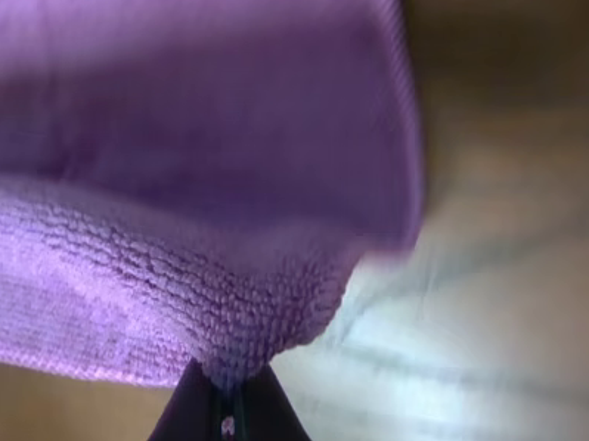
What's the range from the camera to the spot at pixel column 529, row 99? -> Maybe 14 cm.
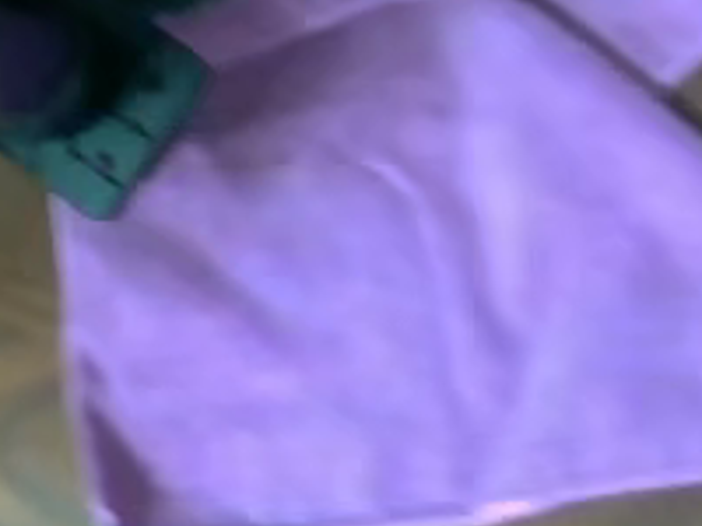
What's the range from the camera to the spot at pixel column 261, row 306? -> Maybe 45 cm.
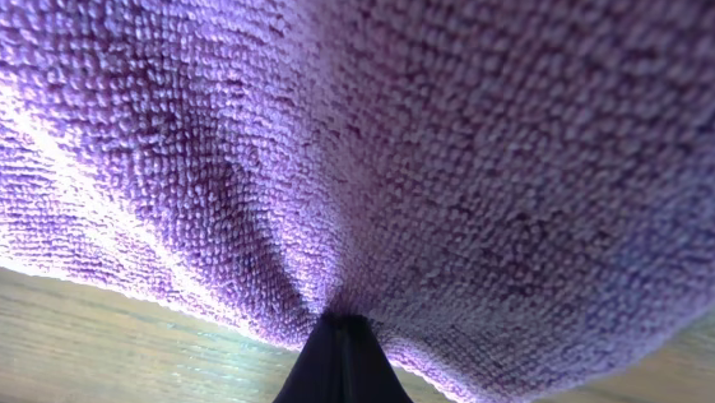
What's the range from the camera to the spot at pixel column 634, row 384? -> Maybe 10 cm.
